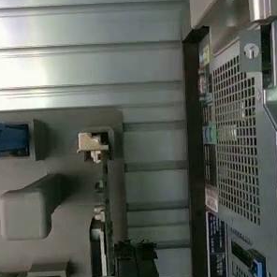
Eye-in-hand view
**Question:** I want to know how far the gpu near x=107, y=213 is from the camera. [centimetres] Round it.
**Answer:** 29

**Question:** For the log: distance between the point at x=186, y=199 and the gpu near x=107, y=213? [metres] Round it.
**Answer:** 0.11

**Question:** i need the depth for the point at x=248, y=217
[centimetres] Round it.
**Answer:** 25

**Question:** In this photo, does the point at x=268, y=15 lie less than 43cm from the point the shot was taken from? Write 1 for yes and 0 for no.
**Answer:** 1

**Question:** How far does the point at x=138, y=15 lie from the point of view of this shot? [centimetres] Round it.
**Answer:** 36

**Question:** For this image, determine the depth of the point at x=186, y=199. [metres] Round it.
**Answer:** 0.37

